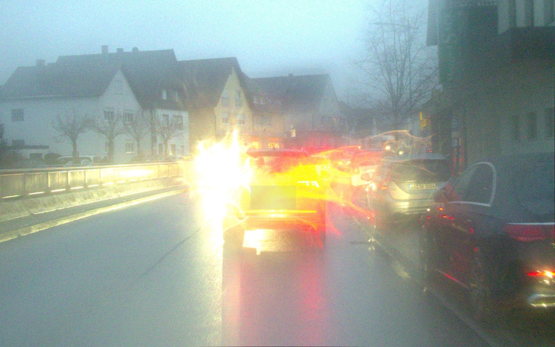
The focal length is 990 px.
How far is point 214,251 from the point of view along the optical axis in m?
16.1

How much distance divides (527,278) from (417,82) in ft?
57.5

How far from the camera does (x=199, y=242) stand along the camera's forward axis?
16.7m

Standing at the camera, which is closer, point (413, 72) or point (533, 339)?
point (533, 339)

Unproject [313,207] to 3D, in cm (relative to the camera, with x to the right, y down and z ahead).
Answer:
(62, 61, 1627)

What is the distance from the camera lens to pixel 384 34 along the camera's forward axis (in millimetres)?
25501

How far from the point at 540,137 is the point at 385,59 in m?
4.18

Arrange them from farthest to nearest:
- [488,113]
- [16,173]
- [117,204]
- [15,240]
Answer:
[488,113] → [117,204] → [16,173] → [15,240]

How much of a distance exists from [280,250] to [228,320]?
22.6 ft

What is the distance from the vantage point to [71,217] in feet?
71.8

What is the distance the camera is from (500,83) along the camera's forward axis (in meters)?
29.0

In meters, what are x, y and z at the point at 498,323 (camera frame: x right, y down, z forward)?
(1.83, 1.25, 8.12)

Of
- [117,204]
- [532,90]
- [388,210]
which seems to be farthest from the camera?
[117,204]

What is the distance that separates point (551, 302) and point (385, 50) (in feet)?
56.7

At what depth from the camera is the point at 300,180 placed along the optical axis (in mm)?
16301

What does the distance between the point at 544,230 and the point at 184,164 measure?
3710cm

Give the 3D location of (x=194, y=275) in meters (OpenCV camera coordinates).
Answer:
(-1.03, 1.33, 12.55)

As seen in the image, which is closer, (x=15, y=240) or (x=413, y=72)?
(x=15, y=240)

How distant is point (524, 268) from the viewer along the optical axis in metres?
7.61

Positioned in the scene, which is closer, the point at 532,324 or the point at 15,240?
the point at 532,324

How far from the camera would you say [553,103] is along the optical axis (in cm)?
2122

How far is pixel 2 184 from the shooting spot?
20136 mm

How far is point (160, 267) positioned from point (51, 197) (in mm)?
11198
